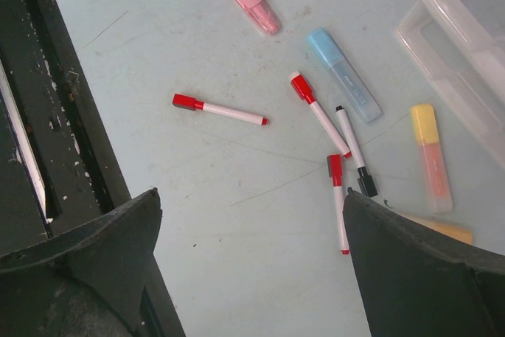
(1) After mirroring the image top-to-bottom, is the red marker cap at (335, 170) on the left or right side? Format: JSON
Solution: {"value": "right"}
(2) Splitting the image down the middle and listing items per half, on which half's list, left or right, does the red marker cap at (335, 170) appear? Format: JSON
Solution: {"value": "right"}
